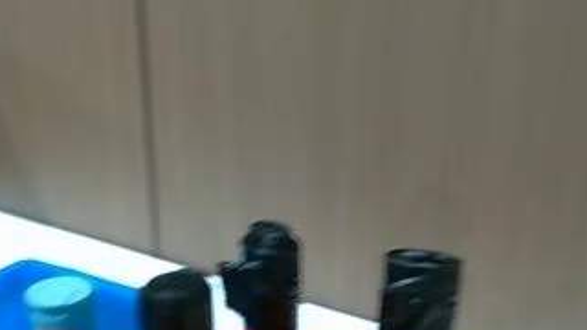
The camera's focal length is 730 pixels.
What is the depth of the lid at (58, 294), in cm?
51.5
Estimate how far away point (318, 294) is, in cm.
69.5
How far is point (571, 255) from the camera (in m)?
0.563
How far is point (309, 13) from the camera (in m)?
0.601
